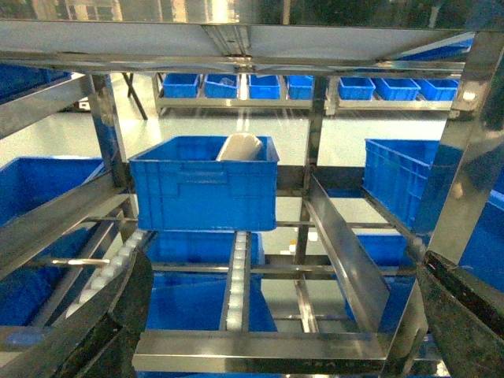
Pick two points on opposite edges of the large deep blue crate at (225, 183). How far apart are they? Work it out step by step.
Physical span: about 30.1 cm
Opposite edges: (135, 183), (276, 183)
Span in pixels = 276 - 135 = 141 px
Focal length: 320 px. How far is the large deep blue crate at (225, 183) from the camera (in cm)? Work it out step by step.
Distance = focal length * physical span / span in pixels = 320 * 30.1 / 141 = 68.3 cm
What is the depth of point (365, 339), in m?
0.439
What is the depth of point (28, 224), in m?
0.676
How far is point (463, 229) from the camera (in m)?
0.305
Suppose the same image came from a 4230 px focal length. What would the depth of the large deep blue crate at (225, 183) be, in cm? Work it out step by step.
Distance = focal length * physical span / span in pixels = 4230 * 30.1 / 141 = 903.0 cm
